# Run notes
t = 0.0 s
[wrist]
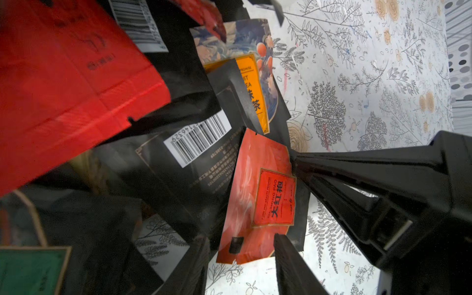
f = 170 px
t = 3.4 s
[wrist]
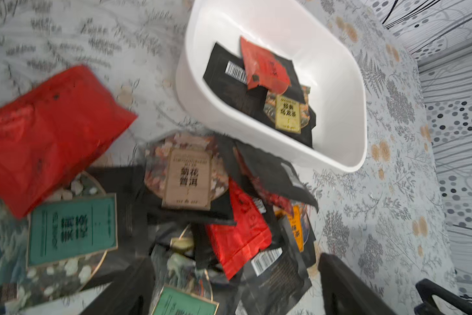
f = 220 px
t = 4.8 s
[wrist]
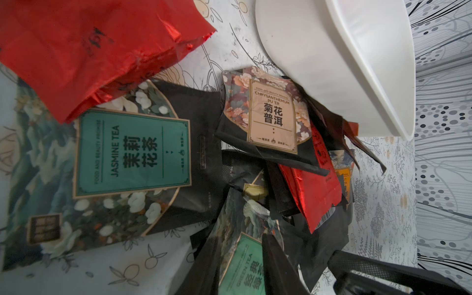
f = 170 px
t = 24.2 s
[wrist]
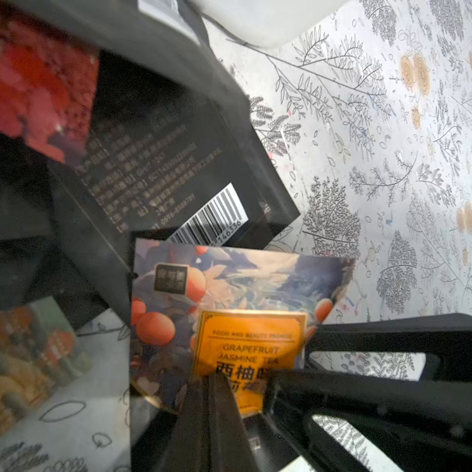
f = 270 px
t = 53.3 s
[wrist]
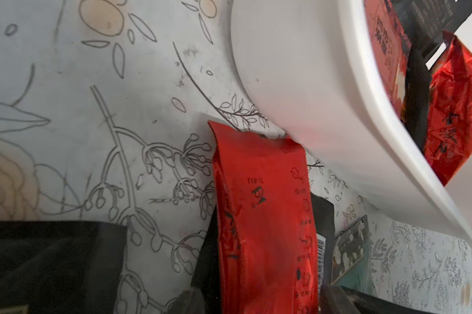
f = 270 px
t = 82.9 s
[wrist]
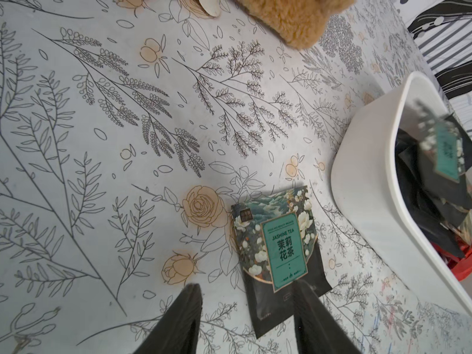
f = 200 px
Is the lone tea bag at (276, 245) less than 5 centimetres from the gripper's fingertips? no
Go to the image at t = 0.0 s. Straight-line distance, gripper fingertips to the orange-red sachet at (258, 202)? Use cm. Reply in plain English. My estimate: 2.7 centimetres.
